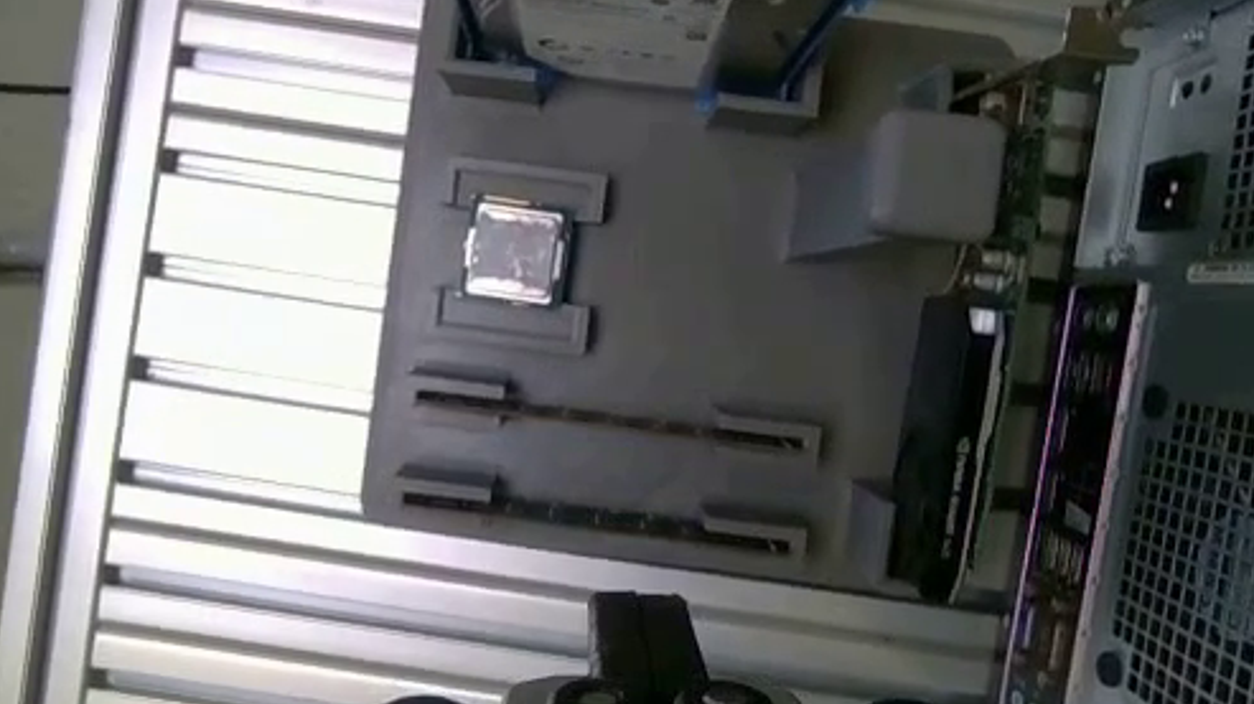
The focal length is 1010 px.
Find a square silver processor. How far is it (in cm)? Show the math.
Location: (512, 240)
Edges: (467, 245), (565, 259)
Size in the image = √((565 − 467)² + (259 − 245)²) = 99 px
True size ≈ 3.5 cm
Depth = focal length × true size / size in the image = 1010 × 3.5 / 99 = 35.7 cm
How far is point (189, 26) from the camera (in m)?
0.374
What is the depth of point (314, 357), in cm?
37.4
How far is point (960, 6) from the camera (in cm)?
37.1
